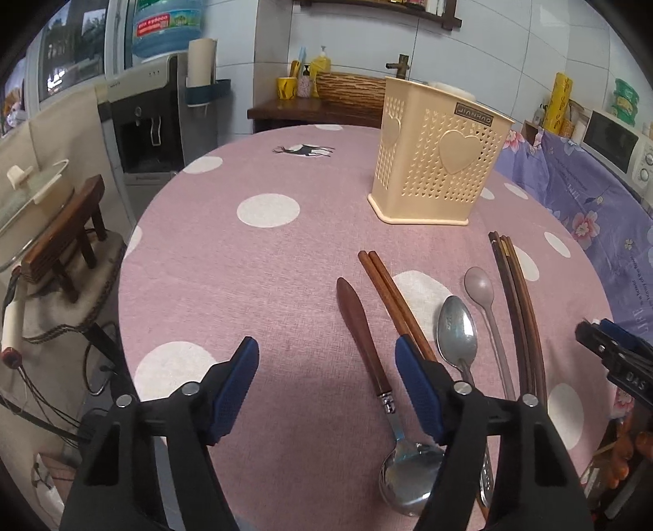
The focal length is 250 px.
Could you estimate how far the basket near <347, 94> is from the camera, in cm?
approx. 68.0 cm
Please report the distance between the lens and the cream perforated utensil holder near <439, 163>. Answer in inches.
approx. 8.6 in
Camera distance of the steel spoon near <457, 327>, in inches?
approx. 6.4 in
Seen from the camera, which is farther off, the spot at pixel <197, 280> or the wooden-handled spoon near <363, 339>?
the spot at pixel <197, 280>
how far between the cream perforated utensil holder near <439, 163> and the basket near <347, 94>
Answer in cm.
approx. 67.5 cm
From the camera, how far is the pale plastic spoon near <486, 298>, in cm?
approx. 19.4 cm
